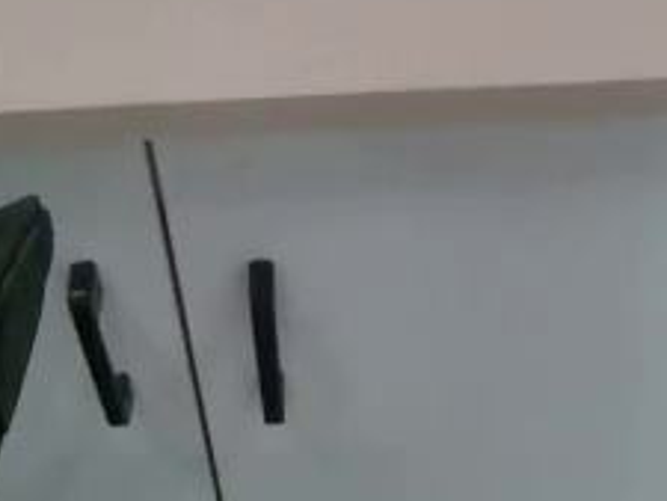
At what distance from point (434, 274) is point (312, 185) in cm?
8.1

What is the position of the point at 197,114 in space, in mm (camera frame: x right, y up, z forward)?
(-52, 52, 369)

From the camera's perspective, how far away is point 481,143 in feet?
1.312

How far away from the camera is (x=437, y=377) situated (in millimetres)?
512

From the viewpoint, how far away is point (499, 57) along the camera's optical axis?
15.12 inches

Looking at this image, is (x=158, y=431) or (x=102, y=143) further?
(x=158, y=431)

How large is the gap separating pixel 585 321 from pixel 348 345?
12.1 cm

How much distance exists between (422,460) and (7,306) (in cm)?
48.2

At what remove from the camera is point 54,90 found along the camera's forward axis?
14.51 inches

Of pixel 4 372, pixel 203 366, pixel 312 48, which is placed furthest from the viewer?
pixel 203 366

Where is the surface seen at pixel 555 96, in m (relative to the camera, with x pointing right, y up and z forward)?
(0.088, 0.061, 0.379)

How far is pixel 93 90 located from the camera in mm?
368

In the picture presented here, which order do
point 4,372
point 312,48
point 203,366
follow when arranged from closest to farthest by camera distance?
point 4,372
point 312,48
point 203,366

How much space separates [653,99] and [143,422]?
31.4 cm

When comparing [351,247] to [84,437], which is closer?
[351,247]

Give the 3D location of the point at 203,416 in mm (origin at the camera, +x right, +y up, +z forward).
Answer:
(-71, -92, 531)

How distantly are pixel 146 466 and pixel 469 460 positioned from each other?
0.621 ft

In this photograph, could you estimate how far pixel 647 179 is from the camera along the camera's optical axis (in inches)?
16.48

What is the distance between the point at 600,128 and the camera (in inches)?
15.67

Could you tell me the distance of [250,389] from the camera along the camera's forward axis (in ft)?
1.687

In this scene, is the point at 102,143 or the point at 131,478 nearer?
the point at 102,143

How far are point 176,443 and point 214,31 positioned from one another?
25.0 centimetres

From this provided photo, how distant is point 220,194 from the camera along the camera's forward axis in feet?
1.356
